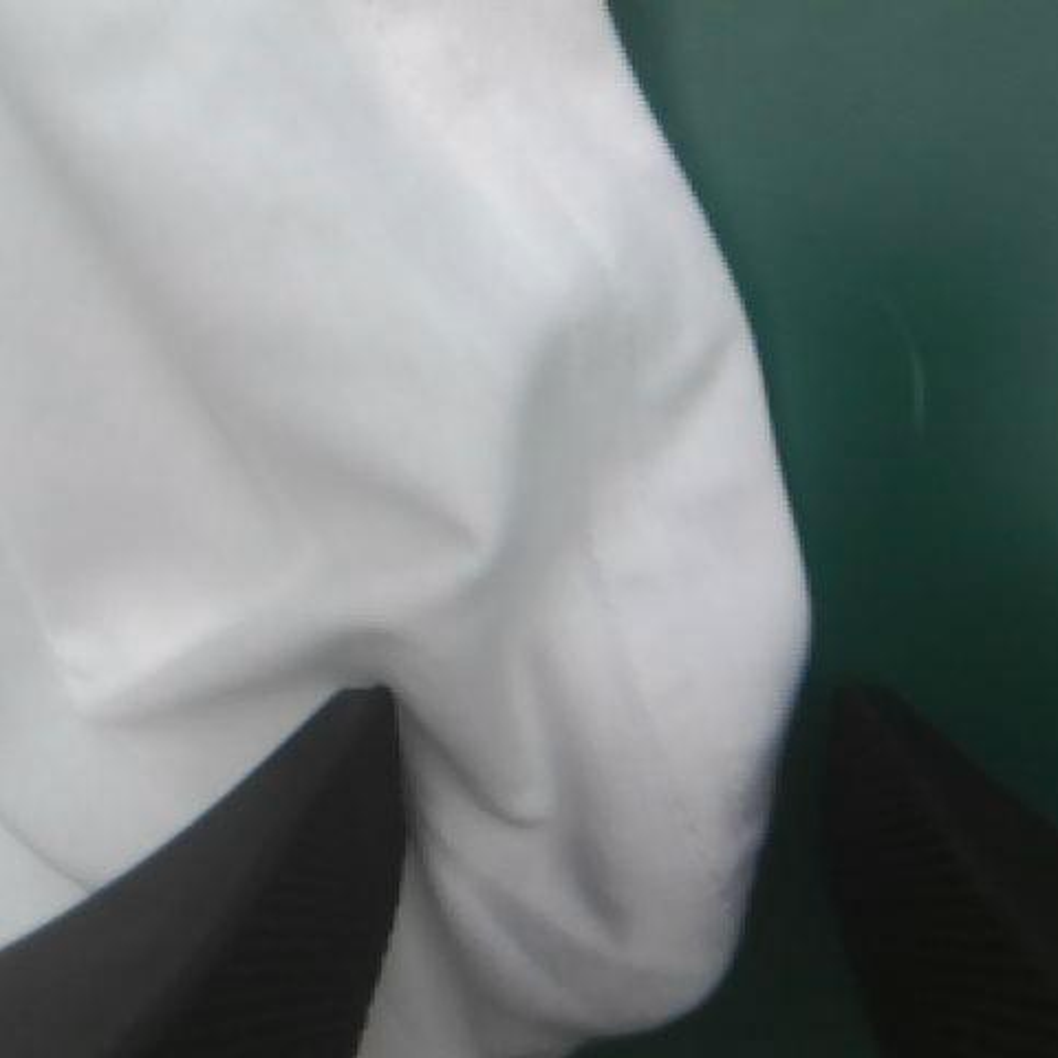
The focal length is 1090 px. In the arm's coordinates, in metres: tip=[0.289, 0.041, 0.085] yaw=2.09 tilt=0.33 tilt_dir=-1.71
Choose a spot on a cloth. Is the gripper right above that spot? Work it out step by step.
Cloth: at (325, 364)
Where the gripper would land: (607, 763)
Gap right in the image ≈ -0.024 m
Gap up in the image ≈ 0.045 m
Image right, in the arm's axes = (cos(yaw), sin(yaw)) = (cos(2.09), sin(2.09)) = (-0.496, 0.868)
Image up, in the arm's axes = (-sin(yaw), cos(yaw)) = (-0.868, -0.496)
Move = gap right * image right + gap up * image up = -0.024 * (-0.496, 0.868) + 0.045 * (-0.868, -0.496) = (-0.027, -0.043) m
New position = tip + move = (0.289, 0.041) + (-0.027, -0.043) = (0.262, -0.002) m
Length of the move = sqrt((-0.027)^2 + (-0.043)^2) = 0.051 m
Lined up (within 0.02 m)? 0.051 >= 0.02, so no
